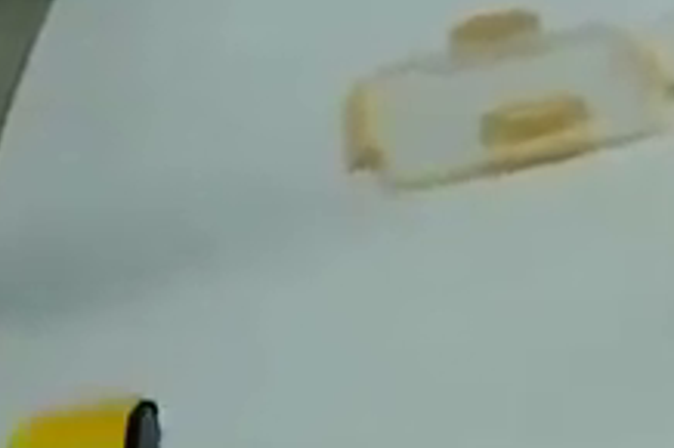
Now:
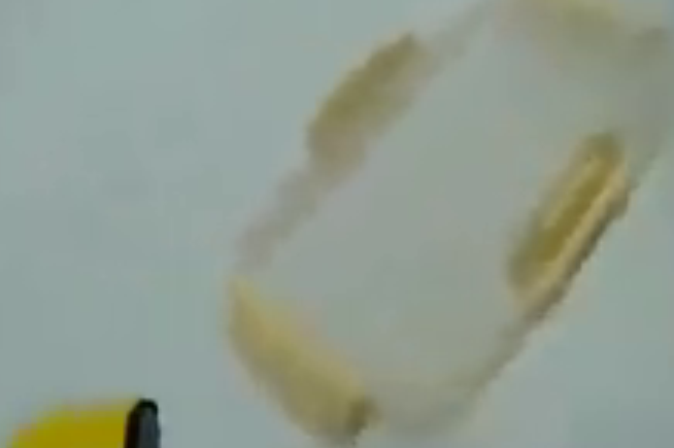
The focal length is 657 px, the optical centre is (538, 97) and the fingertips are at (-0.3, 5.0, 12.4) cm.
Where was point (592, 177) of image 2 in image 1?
[557, 114]
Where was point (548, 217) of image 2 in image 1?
[511, 115]
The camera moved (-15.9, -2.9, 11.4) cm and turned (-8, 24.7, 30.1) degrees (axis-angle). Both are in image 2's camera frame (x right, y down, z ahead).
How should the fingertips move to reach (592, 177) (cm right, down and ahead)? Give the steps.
In image 1: (557, 114)
Lens distortion: small
Corrected for the turn = (557, 114) rotated by (8, -24.7, -30.1) degrees = (253, 88)
Disparity in x = 253 - 592 = -339 px
Pixels from centre = 253 - 538 = -285 px
Depth = (focal length * move right - pixels from centre * move ahead) / disparity = (657 * (-15.9) - (-285) * 11.4) / (-339) = (-10446.3 - (-3249)) / (-339) = -7197.3 / (-339) = 21.2 cm
Right of the camera = (x - centre x) * depth / focal length = (592 - 538) * 21.2 / 657 = 1.7 cm
Down from the camera = (y - centre y) * depth / focal length = (177 - 97) * 21.2 / 657 = 2.6 cm
Offset = (right, down, depth) - fingertips = (1.7, 2.6, 21.2) - (-0.3, 5.0, 12.4) = (2.0, -2.4, 8.8) cm
Between the fingers? no
